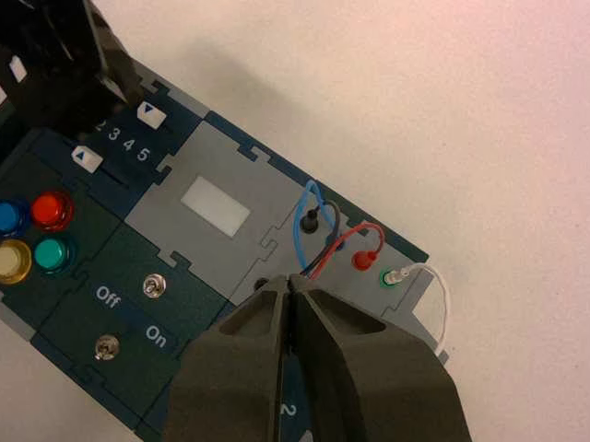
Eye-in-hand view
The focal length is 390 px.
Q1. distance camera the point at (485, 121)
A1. 16.0 inches

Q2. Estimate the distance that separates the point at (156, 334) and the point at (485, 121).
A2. 14.4 inches

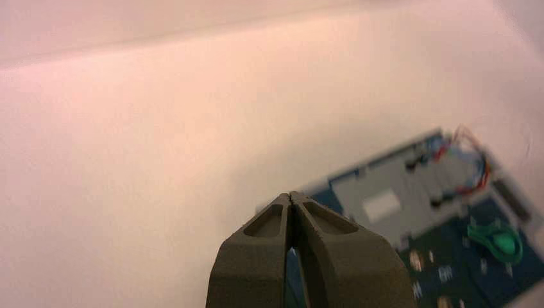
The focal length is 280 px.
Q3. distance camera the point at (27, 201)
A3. 15.8 inches

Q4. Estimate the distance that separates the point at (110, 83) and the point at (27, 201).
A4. 9.1 inches

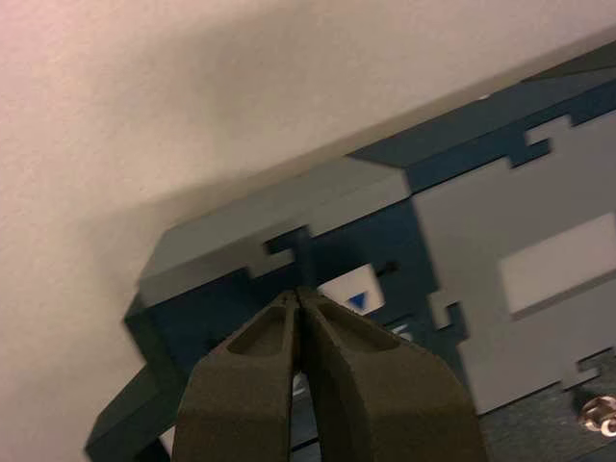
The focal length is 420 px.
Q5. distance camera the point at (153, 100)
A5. 8.1 inches

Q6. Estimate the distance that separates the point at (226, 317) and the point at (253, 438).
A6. 3.1 inches

